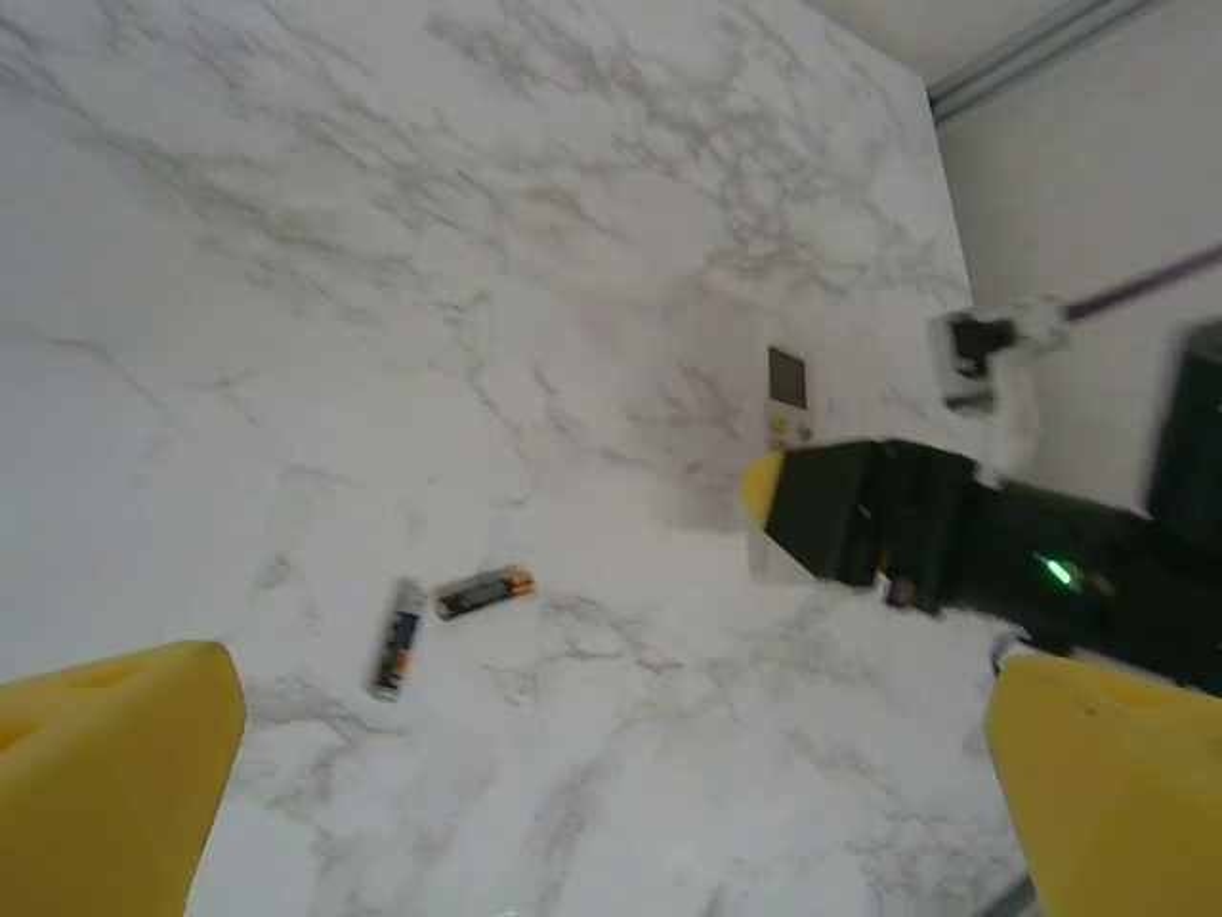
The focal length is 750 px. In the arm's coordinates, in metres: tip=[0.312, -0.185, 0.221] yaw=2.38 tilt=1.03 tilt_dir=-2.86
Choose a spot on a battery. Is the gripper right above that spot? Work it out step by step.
Battery: at (409, 597)
Going straight down, the gripper lands at: (217, 685)
Offset right in the image ≈ 0.065 m
Offset up in the image ≈ 0.036 m
Image right, in the arm's axes = (cos(yaw), sin(yaw)) = (cos(2.38), sin(2.38)) = (-0.724, 0.690)
Image up, in the arm's axes = (-sin(yaw), cos(yaw)) = (-0.690, -0.724)
Move = offset right × image right + offset up × image up = 0.065 × (-0.724, 0.690) + 0.036 × (-0.690, -0.724) = (-0.072, 0.019) m
Goal = tip + move = (0.312, -0.185) + (-0.072, 0.019) = (0.240, -0.166) m
Length of the move = √((-0.072)² + 0.019²) = 0.074 m
Lined up (within 0.02 m)? 0.074 ≥ 0.02, so no
